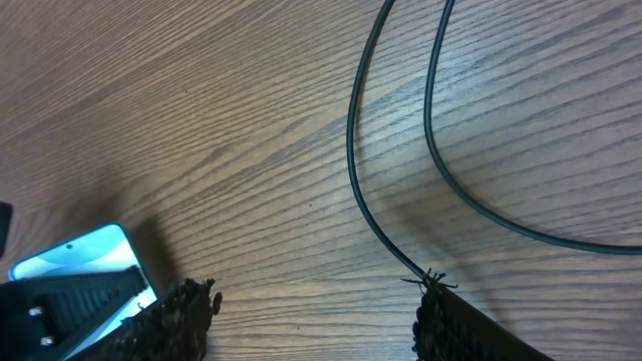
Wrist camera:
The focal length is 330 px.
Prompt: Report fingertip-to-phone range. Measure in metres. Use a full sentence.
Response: The gap from the gripper tips to the phone is around 0.244 metres.

